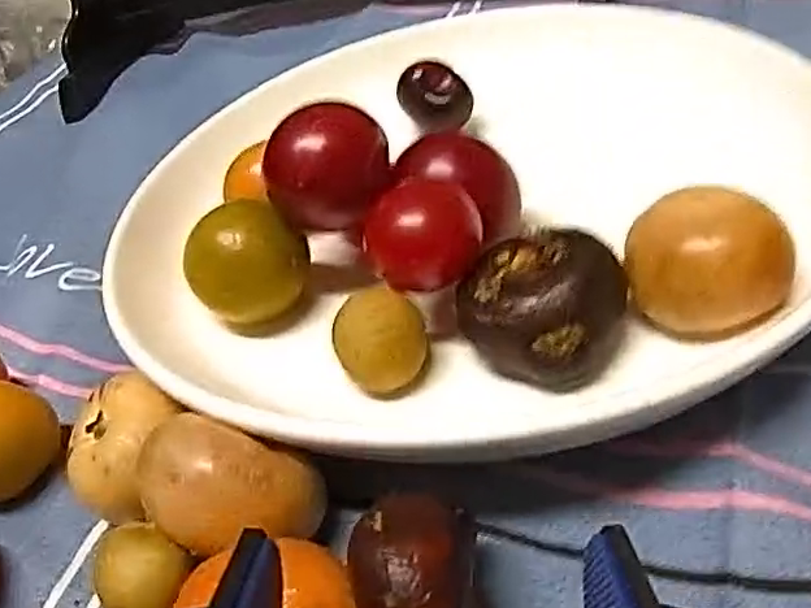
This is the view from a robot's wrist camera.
Identify the one closer to the camera: the dark brown fruit at pixel column 543, row 303 or the white oval plate.
Answer: The dark brown fruit, it seems.
Does the width of the dark brown fruit at pixel column 543, row 303 exceed 80 millimeters? (Y/N)
Answer: N
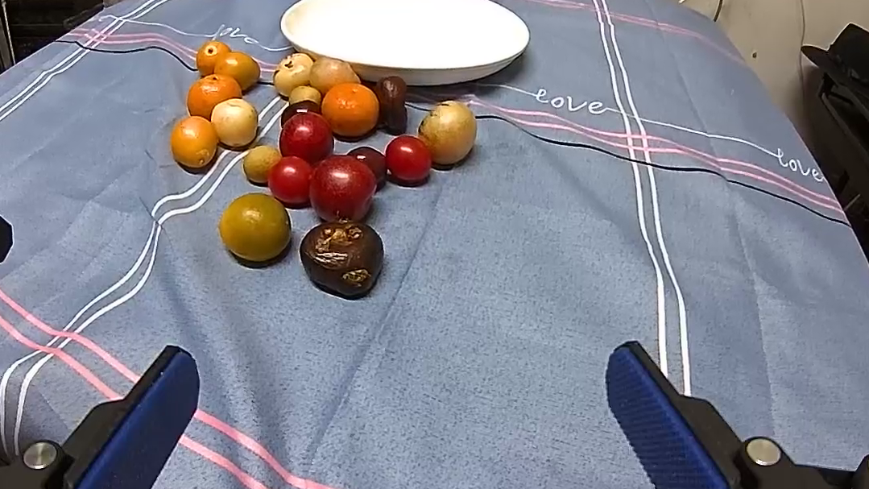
Identify the one closer to the camera: the white plate or the yellow-green round fruit at pixel column 255, row 221.
Answer: The yellow-green round fruit, it seems.
